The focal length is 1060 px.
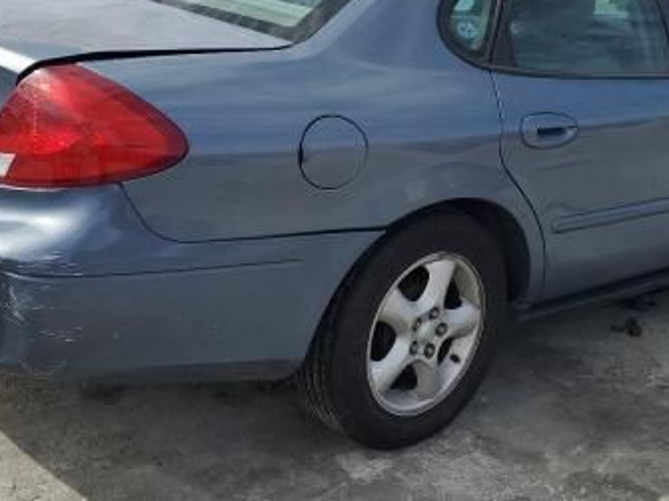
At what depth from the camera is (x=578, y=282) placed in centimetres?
350

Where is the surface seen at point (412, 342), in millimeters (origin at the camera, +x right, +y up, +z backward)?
(222, -259, -3051)

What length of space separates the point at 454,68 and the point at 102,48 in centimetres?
99

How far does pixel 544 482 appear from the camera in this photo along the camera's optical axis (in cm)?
304

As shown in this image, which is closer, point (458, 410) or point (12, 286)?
point (12, 286)

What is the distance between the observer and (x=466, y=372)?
323 cm

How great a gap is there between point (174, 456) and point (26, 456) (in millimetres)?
403

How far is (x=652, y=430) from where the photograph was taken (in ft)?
11.1

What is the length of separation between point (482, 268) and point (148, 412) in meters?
1.09

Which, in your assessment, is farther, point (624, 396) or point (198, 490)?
point (624, 396)

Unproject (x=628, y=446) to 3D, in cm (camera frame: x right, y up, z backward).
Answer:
(89, -59, -328)

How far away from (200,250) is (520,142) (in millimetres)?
1077

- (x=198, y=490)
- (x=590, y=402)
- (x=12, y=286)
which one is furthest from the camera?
(x=590, y=402)

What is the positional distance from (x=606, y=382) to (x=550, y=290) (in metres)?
0.50

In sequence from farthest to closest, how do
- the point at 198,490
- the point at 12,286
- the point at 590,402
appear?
the point at 590,402 > the point at 198,490 > the point at 12,286

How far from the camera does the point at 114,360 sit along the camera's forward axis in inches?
98.8

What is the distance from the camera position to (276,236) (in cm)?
259

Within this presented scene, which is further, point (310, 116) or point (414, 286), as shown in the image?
point (414, 286)

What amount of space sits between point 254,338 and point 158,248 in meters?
0.37

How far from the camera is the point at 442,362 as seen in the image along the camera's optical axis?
319 cm

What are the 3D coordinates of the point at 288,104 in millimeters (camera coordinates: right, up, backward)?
(-112, 356, -2576)

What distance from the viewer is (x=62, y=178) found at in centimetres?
239

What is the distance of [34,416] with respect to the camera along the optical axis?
3184 millimetres
